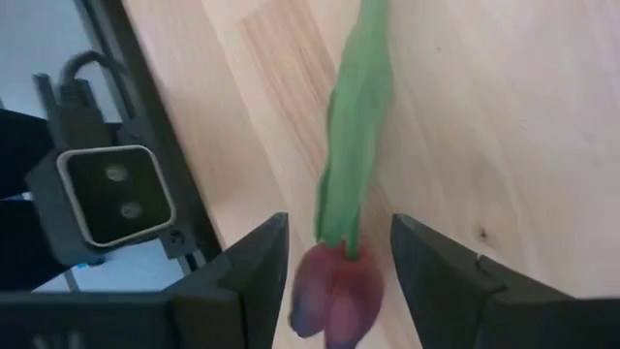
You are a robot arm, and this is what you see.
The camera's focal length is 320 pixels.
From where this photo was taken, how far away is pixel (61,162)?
Close to 12.1 cm.
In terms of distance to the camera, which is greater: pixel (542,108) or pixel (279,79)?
Pixel (279,79) is further.
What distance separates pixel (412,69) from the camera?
11.8 cm, roughly.
